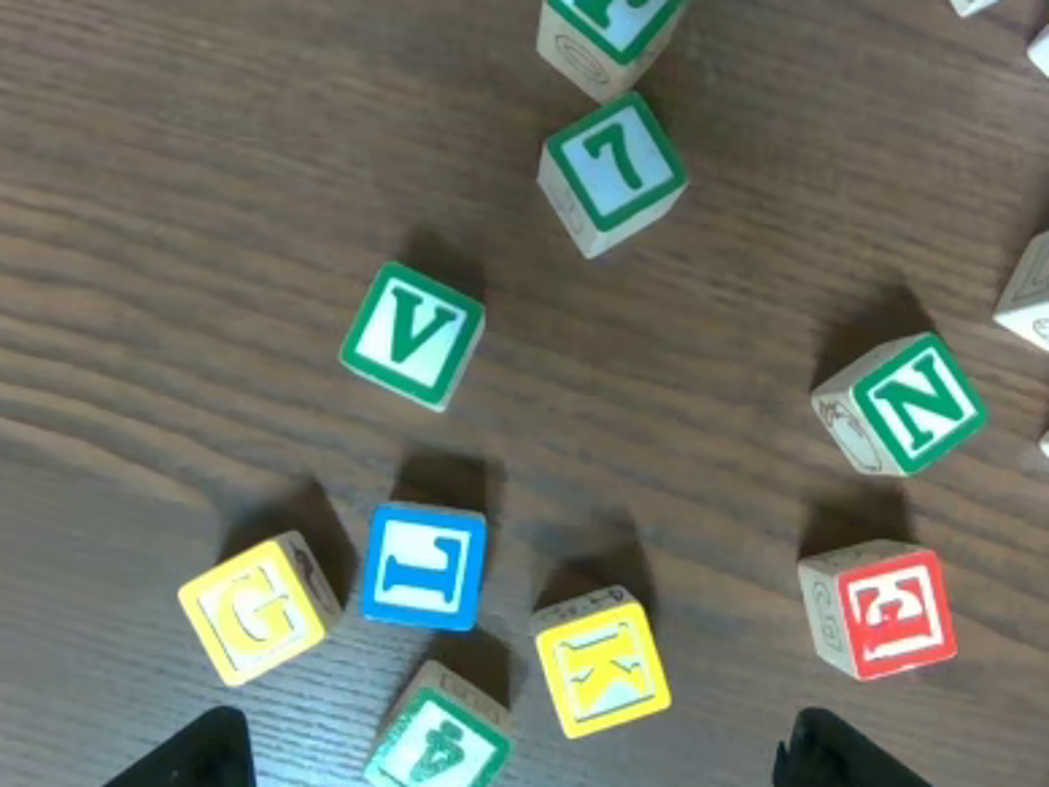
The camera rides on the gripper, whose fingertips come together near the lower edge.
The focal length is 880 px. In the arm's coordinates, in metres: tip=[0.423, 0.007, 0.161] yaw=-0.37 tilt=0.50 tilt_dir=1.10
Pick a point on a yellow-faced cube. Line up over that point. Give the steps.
Yellow-faced cube: pixel (262, 602)
Going straight down, the gripper lands at: (477, 599)
Gap right in the image: about -0.056 m
Gap up in the image: about -0.001 m
Image right, in the arm's axes = (cos(yaw), sin(yaw)) = (cos(-0.37), sin(-0.37)) = (0.932, -0.362)
Image up, in the arm's axes = (-sin(yaw), cos(yaw)) = (0.362, 0.932)
Move = gap right * image right + gap up * image up = -0.056 * (0.932, -0.362) + (-0.001) * (0.362, 0.932) = (-0.053, 0.019) m
New position = tip + move = (0.423, 0.007) + (-0.053, 0.019) = (0.370, 0.026) m
Distance to move = sqrt((-0.053)^2 + 0.019^2) = 0.056 m
Lined up already (within 0.02 m)? 0.056 >= 0.02, so no
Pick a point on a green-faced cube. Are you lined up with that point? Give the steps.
Green-faced cube: pixel (902, 408)
Going straight down, the gripper lands at: (477, 599)
Gap right in the image: about 0.115 m
Gap up in the image: about 0.053 m
Image right, in the arm's axes = (cos(yaw), sin(yaw)) = (cos(-0.37), sin(-0.37)) = (0.932, -0.362)
Image up, in the arm's axes = (-sin(yaw), cos(yaw)) = (0.362, 0.932)
Move = gap right * image right + gap up * image up = 0.115 * (0.932, -0.362) + 0.053 * (0.362, 0.932) = (0.126, 0.008) m
New position = tip + move = (0.423, 0.007) + (0.126, 0.008) = (0.549, 0.015) m
Distance to move = sqrt(0.126^2 + 0.008^2) = 0.126 m
Lined up (within 0.02 m)? 0.126 >= 0.02, so no
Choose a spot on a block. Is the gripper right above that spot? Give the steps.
Block: pixel (616, 179)
Going straight down, the gripper lands at: (477, 599)
Gap right in the image: about 0.036 m
Gap up in the image: about 0.113 m
Image right, in the arm's axes = (cos(yaw), sin(yaw)) = (cos(-0.37), sin(-0.37)) = (0.932, -0.362)
Image up, in the arm's axes = (-sin(yaw), cos(yaw)) = (0.362, 0.932)
Move = gap right * image right + gap up * image up = 0.036 * (0.932, -0.362) + 0.113 * (0.362, 0.932) = (0.074, 0.092) m
New position = tip + move = (0.423, 0.007) + (0.074, 0.092) = (0.497, 0.099) m
Distance to move = sqrt(0.074^2 + 0.092^2) = 0.118 m
Lined up (within 0.02 m)? 0.118 >= 0.02, so no
